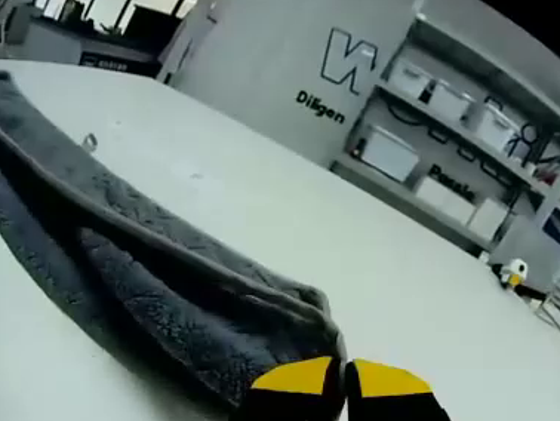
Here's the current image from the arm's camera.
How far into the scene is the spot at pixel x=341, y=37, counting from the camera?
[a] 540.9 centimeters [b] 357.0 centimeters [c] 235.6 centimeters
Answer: c
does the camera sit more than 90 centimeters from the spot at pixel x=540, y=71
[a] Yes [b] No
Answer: a
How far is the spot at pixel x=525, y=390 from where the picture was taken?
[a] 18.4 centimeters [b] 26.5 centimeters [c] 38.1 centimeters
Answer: b
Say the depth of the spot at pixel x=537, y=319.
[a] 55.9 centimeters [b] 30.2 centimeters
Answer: a
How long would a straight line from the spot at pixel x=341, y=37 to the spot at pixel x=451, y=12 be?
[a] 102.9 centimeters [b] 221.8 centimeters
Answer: a
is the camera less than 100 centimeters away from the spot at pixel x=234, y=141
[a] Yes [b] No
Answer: a
